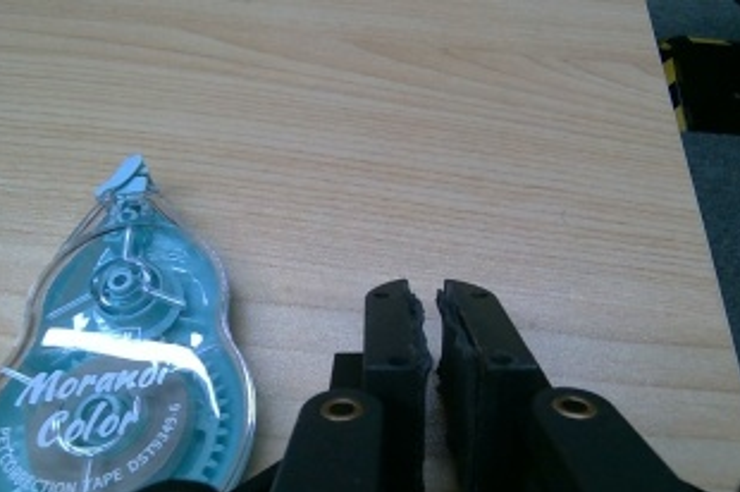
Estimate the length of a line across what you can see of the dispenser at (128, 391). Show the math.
Real span ≈ 5.3 cm
Endpoints: (20, 336), (250, 453)
Span in pixels = √((250 − 20)² + (453 − 336)²) = 258 px
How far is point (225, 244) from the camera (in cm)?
13.4
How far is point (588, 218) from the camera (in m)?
0.140
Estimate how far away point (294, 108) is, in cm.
16.2
